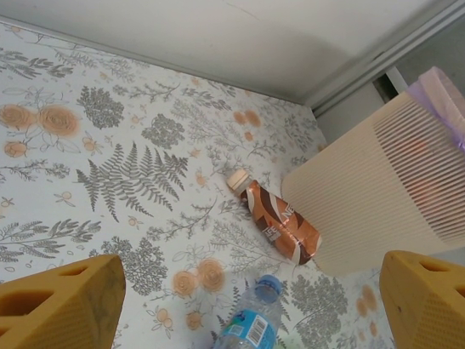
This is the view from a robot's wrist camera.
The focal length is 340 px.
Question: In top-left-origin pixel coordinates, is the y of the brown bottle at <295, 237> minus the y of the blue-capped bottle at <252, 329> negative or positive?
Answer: negative

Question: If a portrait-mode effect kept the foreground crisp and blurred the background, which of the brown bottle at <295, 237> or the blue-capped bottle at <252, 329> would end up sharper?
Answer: the blue-capped bottle

